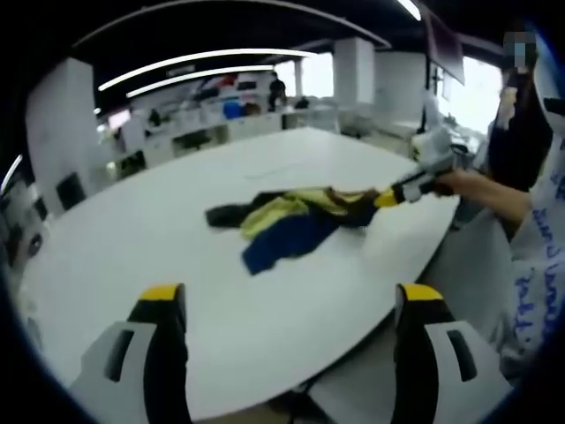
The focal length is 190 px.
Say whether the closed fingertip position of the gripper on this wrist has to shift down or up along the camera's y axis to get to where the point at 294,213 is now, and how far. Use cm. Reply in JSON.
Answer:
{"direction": "up", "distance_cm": 3.8}

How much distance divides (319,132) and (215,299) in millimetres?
1223

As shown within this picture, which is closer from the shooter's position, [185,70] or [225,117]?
[225,117]

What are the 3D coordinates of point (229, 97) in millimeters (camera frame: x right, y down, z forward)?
(-2153, -3945, 5683)

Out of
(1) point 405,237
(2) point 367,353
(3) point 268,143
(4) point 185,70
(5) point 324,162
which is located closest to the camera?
(2) point 367,353

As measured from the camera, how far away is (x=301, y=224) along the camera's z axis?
0.39 m

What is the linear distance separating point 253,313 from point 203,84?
25.079 ft

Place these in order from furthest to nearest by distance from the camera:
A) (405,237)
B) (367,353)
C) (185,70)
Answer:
(185,70)
(405,237)
(367,353)

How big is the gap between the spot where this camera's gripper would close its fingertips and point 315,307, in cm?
18.3

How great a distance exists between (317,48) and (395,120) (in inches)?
131.43

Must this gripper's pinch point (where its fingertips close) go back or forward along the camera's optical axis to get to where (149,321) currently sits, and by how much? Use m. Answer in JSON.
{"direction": "back", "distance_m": 0.067}

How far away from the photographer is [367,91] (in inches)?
147.79

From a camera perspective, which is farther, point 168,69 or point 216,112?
point 168,69

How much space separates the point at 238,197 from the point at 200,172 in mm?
321

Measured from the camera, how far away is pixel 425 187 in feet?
0.87

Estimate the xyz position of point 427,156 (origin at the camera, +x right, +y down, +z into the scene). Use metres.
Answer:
(0.235, -0.085, 0.245)

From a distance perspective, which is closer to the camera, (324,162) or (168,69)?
(324,162)

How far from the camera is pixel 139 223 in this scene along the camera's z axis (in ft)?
1.51

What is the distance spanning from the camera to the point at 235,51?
12.097 feet

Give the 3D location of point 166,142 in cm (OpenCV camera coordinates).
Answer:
(-151.1, -79.8, 185.8)

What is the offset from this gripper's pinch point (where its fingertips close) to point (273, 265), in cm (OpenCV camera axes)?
(-2.7, 5.9, 21.7)

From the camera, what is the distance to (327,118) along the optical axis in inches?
100.12

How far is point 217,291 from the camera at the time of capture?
291 mm

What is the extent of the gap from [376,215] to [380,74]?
17.981 ft

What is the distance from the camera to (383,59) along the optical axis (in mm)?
3438

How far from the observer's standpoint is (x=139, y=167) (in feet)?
10.13

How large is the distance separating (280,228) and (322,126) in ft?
8.17
